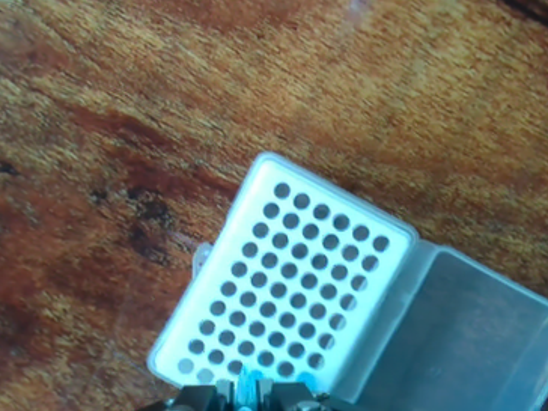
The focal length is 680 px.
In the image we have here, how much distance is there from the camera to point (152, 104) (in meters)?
0.372

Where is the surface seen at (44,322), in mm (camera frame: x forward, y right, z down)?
(377, -128, 66)

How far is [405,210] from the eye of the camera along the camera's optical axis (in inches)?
14.71

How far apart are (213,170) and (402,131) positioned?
106 millimetres

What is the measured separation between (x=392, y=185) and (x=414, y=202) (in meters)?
0.015

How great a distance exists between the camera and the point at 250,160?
37.3 centimetres

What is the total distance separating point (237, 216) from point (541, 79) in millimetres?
184

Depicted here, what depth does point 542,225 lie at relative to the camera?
0.374 meters

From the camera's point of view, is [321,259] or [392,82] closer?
[321,259]

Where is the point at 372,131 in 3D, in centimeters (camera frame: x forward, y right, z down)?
(37.2, 5.4, -4.0)

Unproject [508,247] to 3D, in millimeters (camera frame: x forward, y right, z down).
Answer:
(374, 127, 23)

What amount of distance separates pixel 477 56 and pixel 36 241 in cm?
26.2

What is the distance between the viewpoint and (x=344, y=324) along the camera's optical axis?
31.9 centimetres

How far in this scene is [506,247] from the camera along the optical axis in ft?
1.228

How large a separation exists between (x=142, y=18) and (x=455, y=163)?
188mm

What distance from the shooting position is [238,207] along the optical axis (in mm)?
320

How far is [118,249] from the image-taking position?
0.375 m

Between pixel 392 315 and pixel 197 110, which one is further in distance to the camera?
pixel 197 110

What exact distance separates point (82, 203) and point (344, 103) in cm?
15.5

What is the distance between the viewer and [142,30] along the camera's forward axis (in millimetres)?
370
